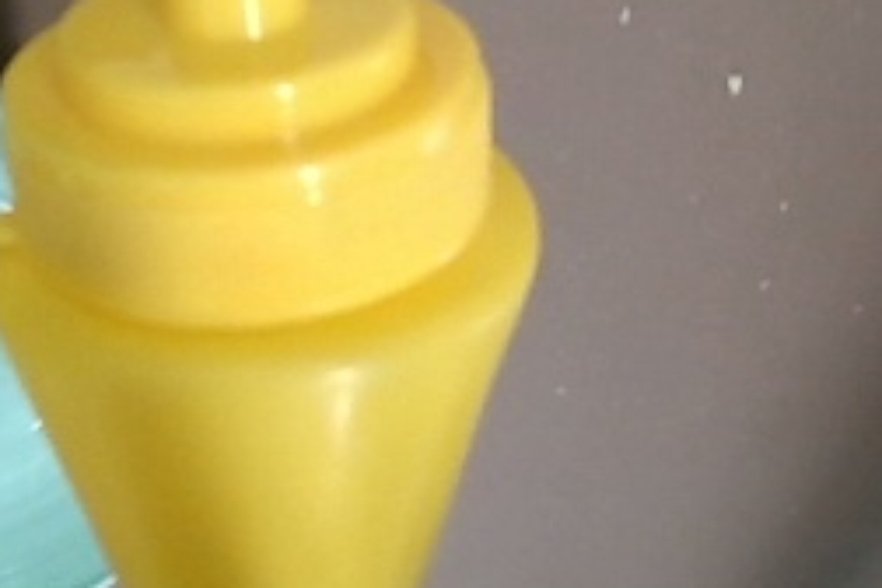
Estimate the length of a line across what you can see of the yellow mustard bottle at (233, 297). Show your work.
Actual size ≈ 4.1 cm
Endpoints: (27, 388), (514, 174)
Size in pixels = sqrt((514 - 27)^2 + (388 - 174)^2) = 532 px
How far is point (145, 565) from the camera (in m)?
0.108
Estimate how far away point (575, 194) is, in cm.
36.5
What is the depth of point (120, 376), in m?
0.097
